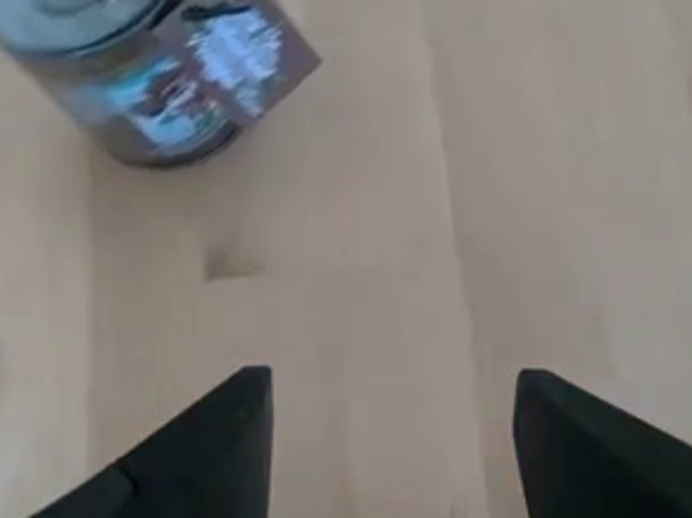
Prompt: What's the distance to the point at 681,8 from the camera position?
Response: 29.8cm

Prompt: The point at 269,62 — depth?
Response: 24.9cm

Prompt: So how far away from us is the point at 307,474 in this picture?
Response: 26.7cm

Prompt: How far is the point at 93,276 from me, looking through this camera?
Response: 29.7cm

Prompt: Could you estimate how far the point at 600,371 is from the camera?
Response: 26.5cm

